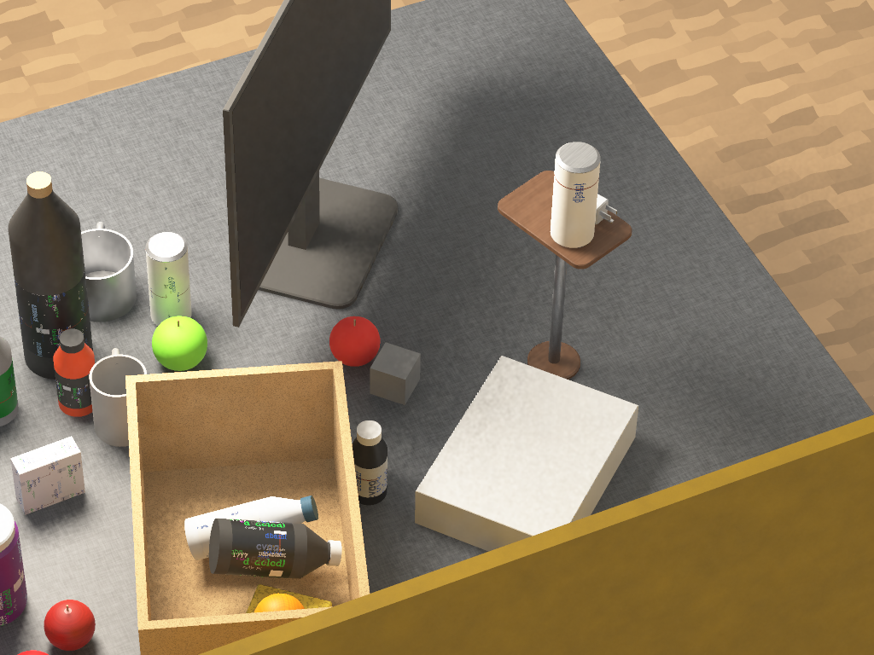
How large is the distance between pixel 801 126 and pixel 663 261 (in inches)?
49.83

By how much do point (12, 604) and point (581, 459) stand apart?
2.320 ft

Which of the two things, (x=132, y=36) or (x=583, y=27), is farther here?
(x=132, y=36)

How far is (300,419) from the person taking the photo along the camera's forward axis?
3.485 meters

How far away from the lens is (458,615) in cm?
282.9

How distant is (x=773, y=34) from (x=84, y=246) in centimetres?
184.2

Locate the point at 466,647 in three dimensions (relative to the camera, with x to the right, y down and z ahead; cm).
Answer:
(3.0, 32.4, 287.6)

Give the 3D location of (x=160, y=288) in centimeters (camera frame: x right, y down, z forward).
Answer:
(-35.2, -5.0, 363.3)

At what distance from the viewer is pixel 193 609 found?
3.382 meters

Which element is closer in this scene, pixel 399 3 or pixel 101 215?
pixel 101 215

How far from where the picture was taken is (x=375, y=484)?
347.2 cm

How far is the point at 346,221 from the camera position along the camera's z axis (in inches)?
150.44

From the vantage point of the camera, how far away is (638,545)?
2.884m

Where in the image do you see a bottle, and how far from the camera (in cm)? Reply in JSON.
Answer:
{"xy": [48, 273], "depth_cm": 348.8}

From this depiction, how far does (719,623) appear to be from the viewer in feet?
10.036

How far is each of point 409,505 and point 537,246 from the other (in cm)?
48.1

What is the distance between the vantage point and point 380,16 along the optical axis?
382.3 cm

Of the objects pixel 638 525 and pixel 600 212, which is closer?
pixel 638 525
